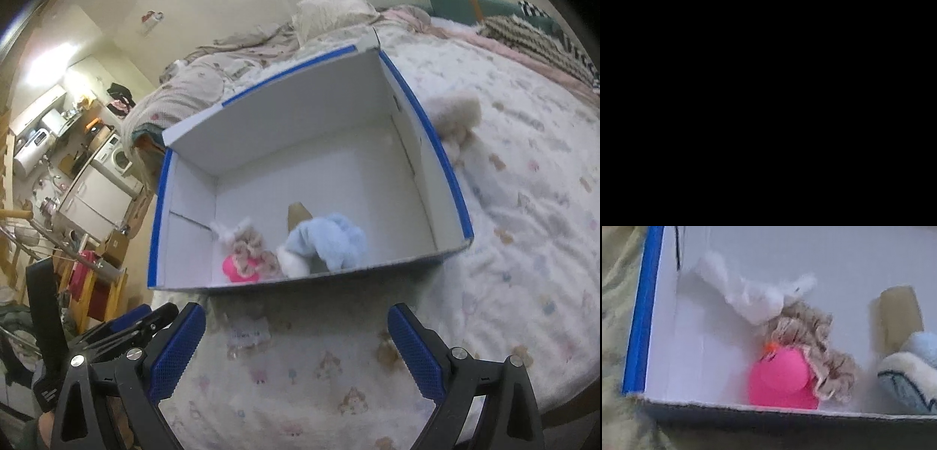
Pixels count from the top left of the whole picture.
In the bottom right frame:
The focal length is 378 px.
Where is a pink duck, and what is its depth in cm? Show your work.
Location: (779, 379)
Edge pixels: (749, 375), (814, 378)
Size in pixels = √((814 − 749)² + (378 − 375)²) = 65 px
Real size ≈ 4.0 cm
Distance from the camera = focal length × real size / size in pixels = 378 × 4.0 / 65 = 23.3 cm
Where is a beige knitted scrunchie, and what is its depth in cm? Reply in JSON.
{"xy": [811, 336], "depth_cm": 23.8}
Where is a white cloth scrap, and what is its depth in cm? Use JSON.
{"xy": [746, 291], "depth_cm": 23.9}
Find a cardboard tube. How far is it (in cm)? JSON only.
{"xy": [898, 315], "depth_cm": 25.7}
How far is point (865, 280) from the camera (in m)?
0.28
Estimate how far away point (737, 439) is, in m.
0.23
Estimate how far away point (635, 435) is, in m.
0.22
